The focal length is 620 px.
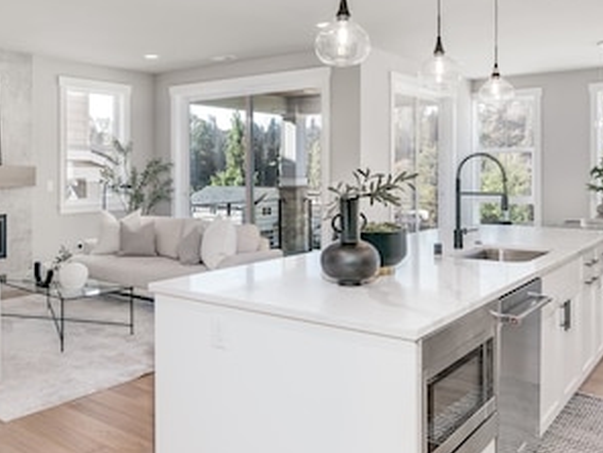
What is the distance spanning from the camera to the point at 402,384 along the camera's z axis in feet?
6.04

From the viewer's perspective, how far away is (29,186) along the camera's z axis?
6709 mm

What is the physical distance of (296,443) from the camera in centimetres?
207

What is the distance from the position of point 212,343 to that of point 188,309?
16 centimetres

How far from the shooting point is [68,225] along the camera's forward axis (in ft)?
23.9

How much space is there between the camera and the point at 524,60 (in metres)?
7.26

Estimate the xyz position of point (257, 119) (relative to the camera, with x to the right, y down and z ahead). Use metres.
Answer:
(-0.54, -1.31, 7.39)

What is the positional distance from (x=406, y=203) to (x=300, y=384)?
18.8 ft

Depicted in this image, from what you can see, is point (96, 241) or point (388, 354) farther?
point (96, 241)

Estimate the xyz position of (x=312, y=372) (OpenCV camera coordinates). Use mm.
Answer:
(30, 447, 2008)

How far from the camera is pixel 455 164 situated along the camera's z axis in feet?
28.6

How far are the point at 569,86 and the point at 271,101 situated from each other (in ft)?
12.9

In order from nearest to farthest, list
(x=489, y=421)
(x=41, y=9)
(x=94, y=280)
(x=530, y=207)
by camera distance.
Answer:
(x=489, y=421) → (x=41, y=9) → (x=94, y=280) → (x=530, y=207)

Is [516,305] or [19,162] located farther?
[19,162]

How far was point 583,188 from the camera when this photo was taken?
8184 mm

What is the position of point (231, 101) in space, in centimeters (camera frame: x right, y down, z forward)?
(-88, -156, 754)

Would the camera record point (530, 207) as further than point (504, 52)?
Yes

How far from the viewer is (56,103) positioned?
700 centimetres

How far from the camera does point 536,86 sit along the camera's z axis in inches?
329

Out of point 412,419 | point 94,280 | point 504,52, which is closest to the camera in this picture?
point 412,419

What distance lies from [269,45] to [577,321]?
416 cm

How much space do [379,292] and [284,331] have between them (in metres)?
0.42

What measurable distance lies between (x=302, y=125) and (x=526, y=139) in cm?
343
